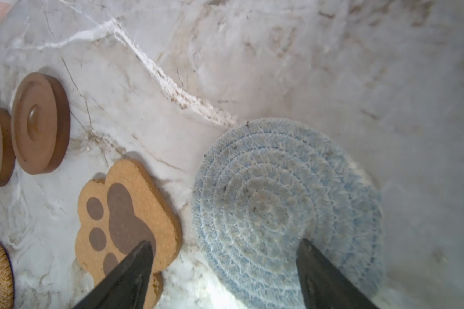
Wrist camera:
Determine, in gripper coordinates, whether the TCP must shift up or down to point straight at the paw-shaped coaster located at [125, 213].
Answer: down
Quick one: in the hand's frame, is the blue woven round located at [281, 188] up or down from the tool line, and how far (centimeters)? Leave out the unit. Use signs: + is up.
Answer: 2.2
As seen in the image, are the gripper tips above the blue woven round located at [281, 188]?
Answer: No.
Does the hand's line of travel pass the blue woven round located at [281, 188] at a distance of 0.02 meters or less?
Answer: No.
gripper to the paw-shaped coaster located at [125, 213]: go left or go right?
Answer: left
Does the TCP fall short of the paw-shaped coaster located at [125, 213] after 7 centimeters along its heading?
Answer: No.
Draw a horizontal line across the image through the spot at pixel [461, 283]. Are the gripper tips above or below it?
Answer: Above.
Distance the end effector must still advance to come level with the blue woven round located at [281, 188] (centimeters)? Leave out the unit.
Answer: 2.0
